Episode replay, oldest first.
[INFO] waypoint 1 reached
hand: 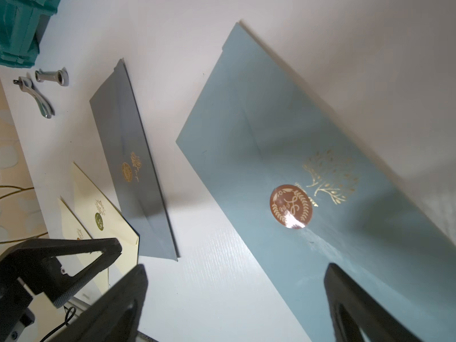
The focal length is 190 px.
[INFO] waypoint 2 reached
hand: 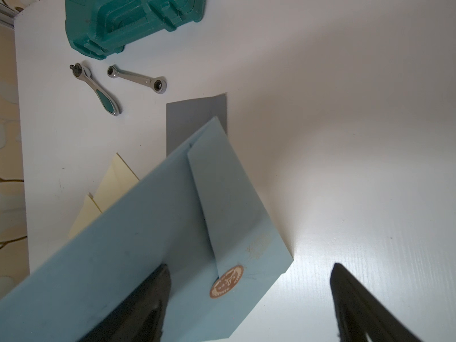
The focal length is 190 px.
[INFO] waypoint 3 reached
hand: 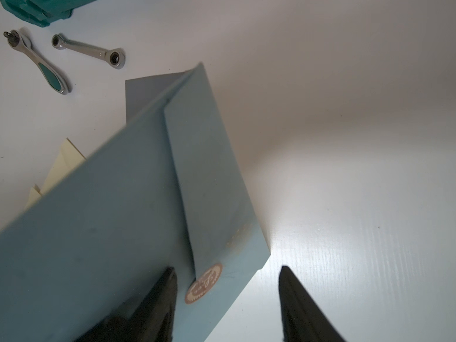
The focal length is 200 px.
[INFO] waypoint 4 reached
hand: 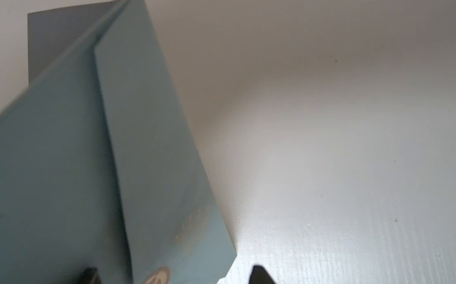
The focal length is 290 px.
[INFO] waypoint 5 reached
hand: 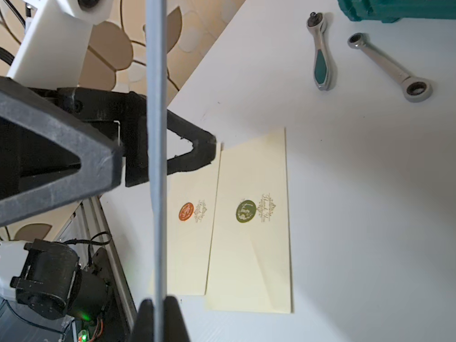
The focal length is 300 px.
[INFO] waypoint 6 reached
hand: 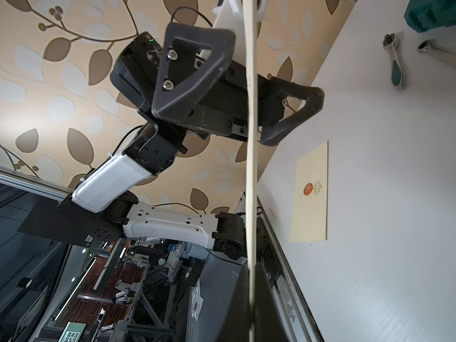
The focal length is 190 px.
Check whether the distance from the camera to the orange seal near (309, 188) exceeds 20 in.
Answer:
no
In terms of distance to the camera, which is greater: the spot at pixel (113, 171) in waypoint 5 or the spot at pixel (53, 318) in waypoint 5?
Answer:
the spot at pixel (53, 318) in waypoint 5
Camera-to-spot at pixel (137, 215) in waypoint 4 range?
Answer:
about 4.0 in
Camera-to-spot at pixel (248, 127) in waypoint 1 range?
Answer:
about 5.6 in
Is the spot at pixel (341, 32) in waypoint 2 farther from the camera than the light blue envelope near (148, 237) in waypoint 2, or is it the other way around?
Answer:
the spot at pixel (341, 32) in waypoint 2
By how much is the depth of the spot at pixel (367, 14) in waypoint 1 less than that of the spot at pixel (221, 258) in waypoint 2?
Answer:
1.5 in
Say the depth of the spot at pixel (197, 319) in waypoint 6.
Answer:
about 29.3 in
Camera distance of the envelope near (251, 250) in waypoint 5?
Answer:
about 15.0 in
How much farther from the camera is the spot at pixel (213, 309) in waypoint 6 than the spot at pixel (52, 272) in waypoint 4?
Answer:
22.2 in
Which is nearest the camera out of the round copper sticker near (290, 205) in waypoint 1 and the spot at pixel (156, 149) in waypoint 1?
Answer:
the round copper sticker near (290, 205) in waypoint 1
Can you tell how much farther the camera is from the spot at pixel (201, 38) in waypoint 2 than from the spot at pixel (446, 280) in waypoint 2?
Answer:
about 5.0 in
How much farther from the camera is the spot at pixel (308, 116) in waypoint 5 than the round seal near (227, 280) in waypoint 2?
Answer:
10.6 in
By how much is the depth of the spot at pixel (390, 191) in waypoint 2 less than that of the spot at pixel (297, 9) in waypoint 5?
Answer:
14.5 in
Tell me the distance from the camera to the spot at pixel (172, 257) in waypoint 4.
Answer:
about 5.7 in
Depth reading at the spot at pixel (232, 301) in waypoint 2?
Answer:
about 7.4 in
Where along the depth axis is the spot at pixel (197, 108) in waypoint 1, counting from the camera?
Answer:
about 6.5 in
